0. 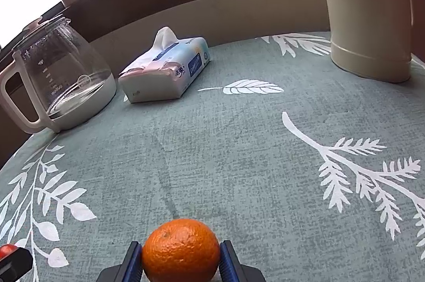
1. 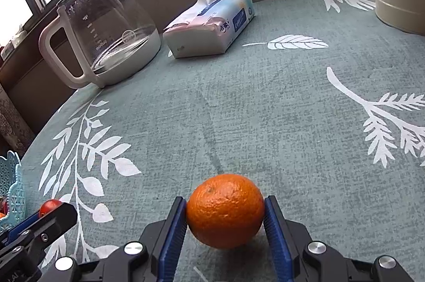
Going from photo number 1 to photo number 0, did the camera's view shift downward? no
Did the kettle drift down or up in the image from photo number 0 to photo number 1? up
